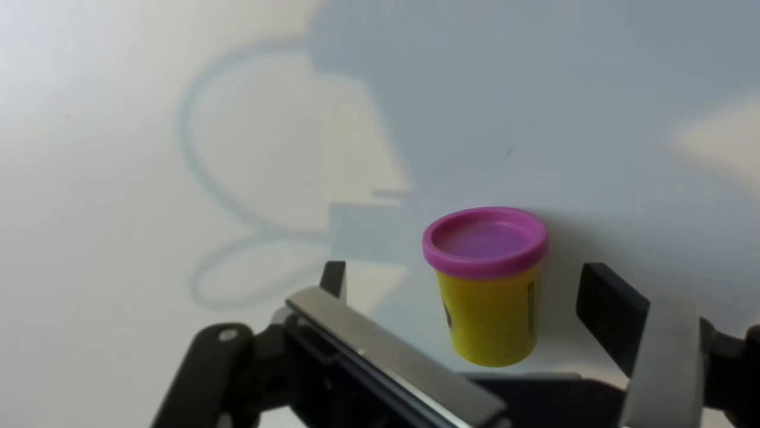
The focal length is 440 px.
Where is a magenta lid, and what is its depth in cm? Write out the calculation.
Position in the image: (484, 242)
Edge pixels: (423, 247), (547, 238)
Apparent span = sqrt((547 - 423)^2 + (247 - 238)^2) = 124 px
Real span ≈ 4.7 cm
Distance from the camera = focal length * real span / apparent span = 440 * 4.7 / 124 = 16.7 cm
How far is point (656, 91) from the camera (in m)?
0.173
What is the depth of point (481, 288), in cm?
16.5
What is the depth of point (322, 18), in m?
0.197
